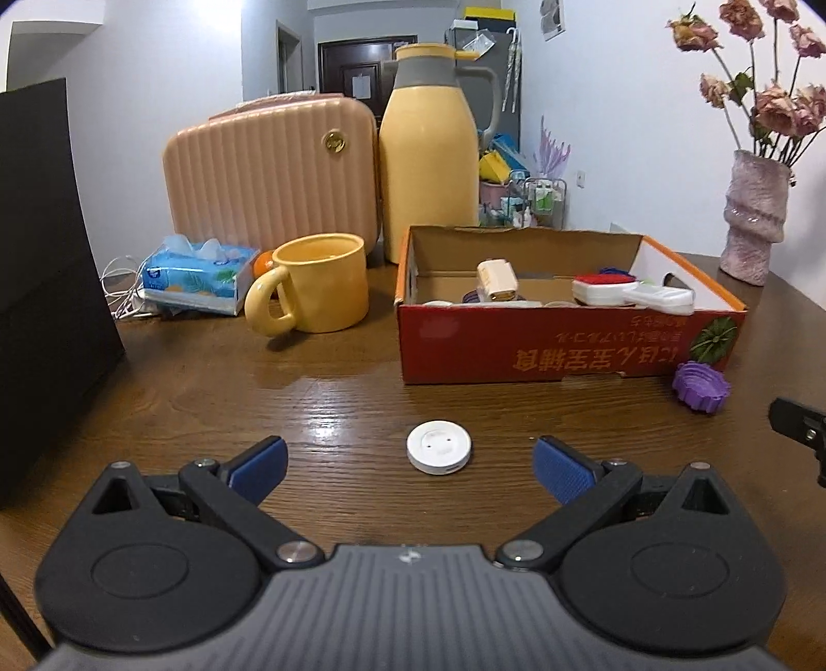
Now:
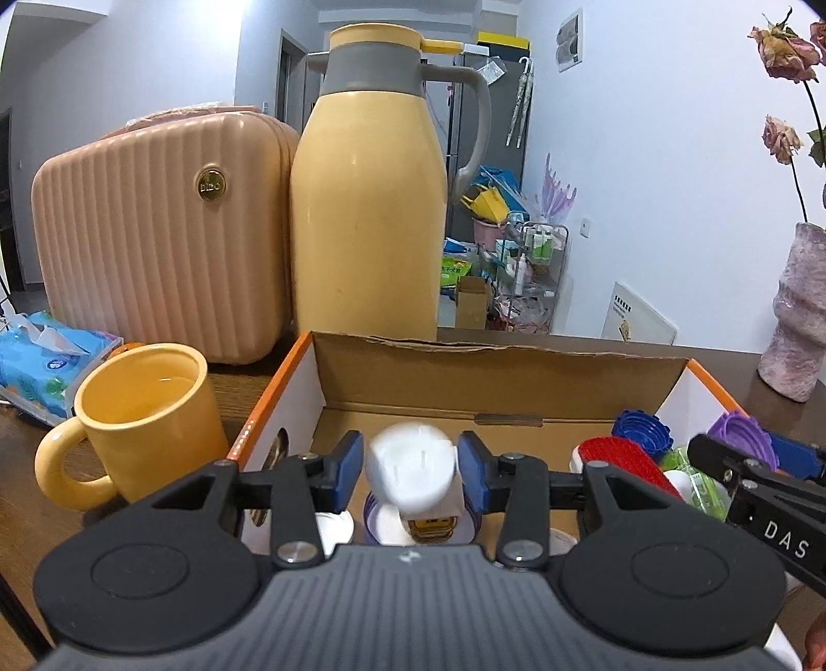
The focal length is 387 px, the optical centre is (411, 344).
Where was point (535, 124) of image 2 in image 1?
[527, 89]
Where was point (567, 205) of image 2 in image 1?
[563, 160]
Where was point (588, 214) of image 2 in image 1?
[582, 167]
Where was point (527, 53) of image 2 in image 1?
[513, 24]
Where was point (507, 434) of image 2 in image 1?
[533, 286]
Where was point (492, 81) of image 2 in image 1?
[484, 53]
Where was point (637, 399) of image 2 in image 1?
[610, 260]
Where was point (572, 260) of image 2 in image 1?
[572, 209]
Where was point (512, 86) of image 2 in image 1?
[503, 55]
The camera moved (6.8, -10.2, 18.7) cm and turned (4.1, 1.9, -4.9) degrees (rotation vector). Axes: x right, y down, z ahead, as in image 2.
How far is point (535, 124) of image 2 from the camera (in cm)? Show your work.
Match in image 1: (527, 89)
Lens distortion: too large to triangulate
Estimated depth ≈ 224.5 cm
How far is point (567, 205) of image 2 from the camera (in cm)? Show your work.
Match in image 1: (563, 160)
Lens distortion: too large to triangulate
Estimated depth ≈ 178.6 cm
